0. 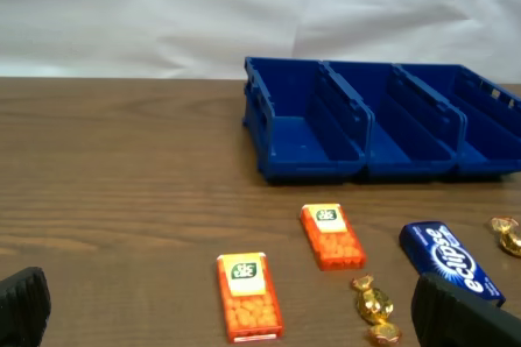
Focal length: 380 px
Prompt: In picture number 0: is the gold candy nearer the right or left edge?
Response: Right

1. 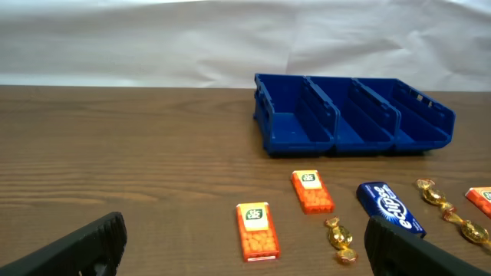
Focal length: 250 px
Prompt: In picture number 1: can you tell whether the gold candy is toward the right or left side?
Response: Right

